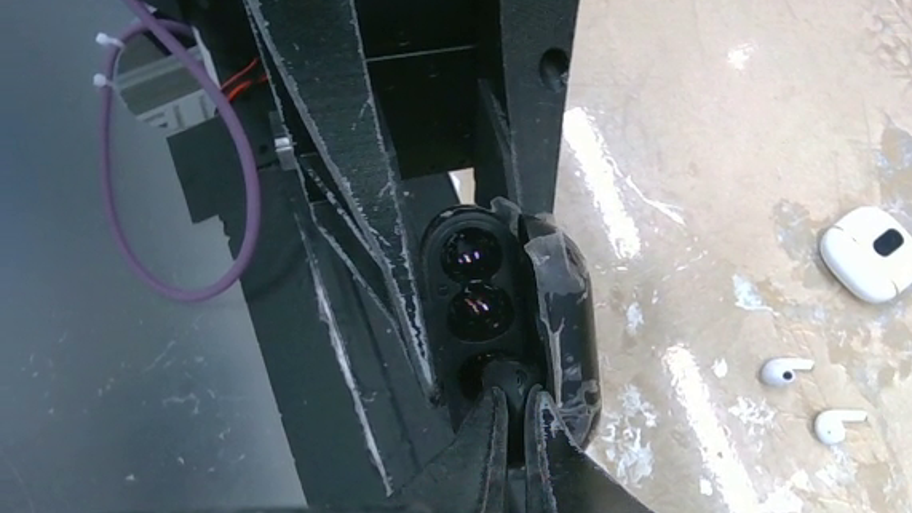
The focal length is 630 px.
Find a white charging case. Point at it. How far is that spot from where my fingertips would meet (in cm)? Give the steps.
Where the fingertips would meet: pixel (517, 403), depth ≈ 14.9 cm
White charging case: pixel (871, 253), depth ≈ 35.3 cm
Forward = object depth - fingertip depth = 35.3 - 14.9 = 20.4 cm
Right of the fingertips ≈ 19.8 cm
Down from the fingertips ≈ -6.0 cm
Straight-line distance = √(forward² + right² + down²) = √(20.4² + 19.8² + (-6.0)²) = 29.1 cm
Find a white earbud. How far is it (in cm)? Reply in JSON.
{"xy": [828, 425], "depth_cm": 35.2}
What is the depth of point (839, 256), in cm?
36.0
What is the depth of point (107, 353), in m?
0.40
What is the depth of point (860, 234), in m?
0.36
